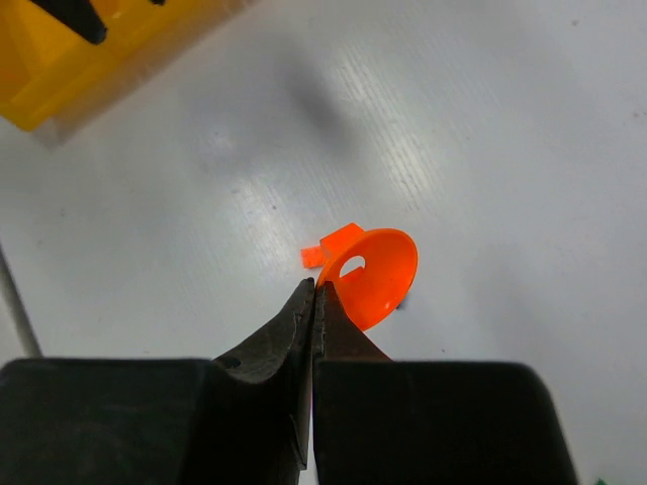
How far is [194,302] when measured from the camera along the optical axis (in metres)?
0.352

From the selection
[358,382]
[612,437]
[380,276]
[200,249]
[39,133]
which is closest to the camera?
[358,382]

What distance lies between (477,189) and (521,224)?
0.135ft

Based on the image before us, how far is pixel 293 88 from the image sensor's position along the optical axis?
338 mm

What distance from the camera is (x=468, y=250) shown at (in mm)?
302

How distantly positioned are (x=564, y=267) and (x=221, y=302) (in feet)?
0.899

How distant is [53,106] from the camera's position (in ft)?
1.184

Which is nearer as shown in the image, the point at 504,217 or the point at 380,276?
the point at 380,276

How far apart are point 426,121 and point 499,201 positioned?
0.276 ft

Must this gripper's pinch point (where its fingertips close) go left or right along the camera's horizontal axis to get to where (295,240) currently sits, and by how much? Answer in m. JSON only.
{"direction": "left", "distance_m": 0.025}

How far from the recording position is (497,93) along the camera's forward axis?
0.301m

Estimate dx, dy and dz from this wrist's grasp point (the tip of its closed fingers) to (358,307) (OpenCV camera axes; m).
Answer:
(0.016, 0.009, 0.011)

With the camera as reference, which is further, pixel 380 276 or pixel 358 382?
pixel 380 276

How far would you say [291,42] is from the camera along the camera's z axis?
340 millimetres

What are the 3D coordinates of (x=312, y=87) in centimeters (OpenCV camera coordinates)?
(-1.6, -12.9, 33.4)

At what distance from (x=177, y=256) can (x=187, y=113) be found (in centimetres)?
13.0

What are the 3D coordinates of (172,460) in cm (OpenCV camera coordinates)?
(-1.2, 1.7, 3.0)

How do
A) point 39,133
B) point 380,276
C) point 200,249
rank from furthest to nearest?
1. point 39,133
2. point 200,249
3. point 380,276

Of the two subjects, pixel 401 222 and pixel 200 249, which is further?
pixel 200 249

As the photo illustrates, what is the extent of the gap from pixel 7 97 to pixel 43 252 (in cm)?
14.6

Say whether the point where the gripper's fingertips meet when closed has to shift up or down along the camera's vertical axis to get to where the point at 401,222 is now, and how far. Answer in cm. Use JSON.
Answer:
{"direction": "up", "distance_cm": 3.2}

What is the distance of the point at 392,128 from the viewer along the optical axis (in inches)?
12.53

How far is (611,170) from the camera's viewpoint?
28.3 centimetres

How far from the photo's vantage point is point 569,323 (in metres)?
0.285

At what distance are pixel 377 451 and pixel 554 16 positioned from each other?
1.187 feet

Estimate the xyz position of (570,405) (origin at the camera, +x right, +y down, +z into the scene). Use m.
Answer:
(0.172, 0.119, 0.283)

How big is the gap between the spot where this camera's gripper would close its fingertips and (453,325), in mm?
188
